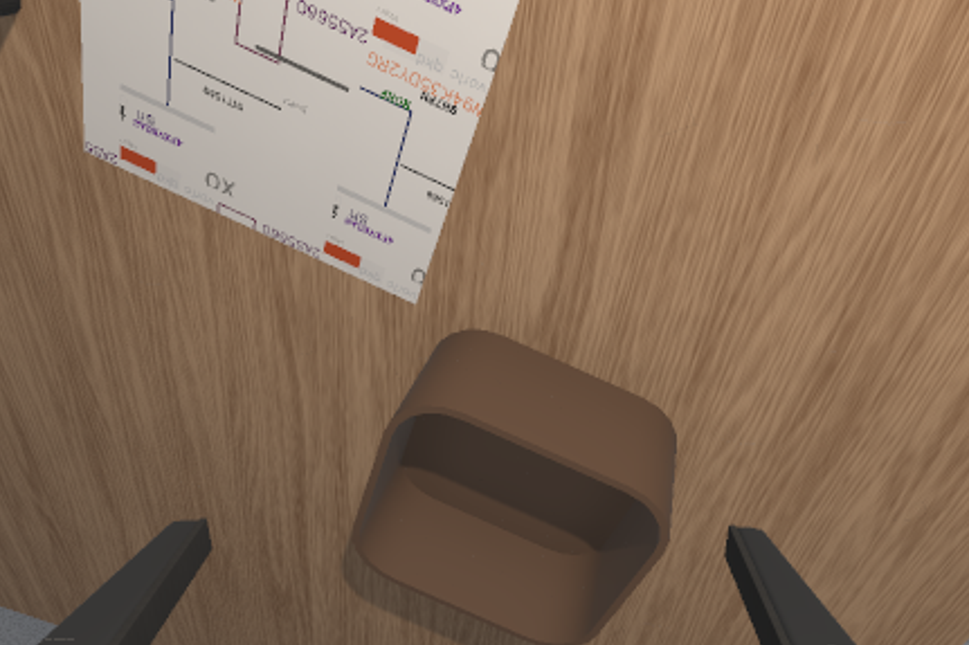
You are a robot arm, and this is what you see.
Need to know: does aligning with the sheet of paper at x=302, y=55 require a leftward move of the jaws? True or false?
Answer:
true
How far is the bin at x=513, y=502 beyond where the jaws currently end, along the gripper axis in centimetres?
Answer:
~27.1 cm
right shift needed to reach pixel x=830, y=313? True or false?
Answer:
true
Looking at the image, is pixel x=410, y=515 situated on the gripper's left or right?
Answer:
left
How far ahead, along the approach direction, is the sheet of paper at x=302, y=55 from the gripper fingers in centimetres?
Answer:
~23.9 cm
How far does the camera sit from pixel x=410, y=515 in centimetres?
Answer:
~45.9 cm
